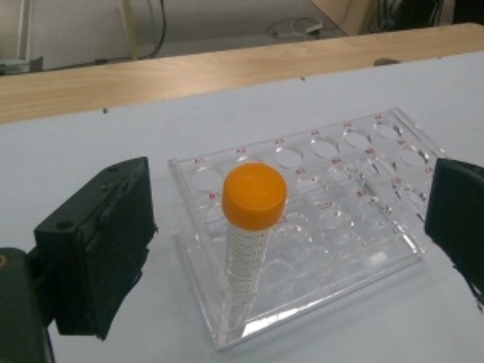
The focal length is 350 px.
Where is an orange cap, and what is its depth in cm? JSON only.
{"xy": [254, 186], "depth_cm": 11.2}
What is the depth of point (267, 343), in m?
0.195
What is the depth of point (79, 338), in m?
0.186
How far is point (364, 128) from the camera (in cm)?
21.7
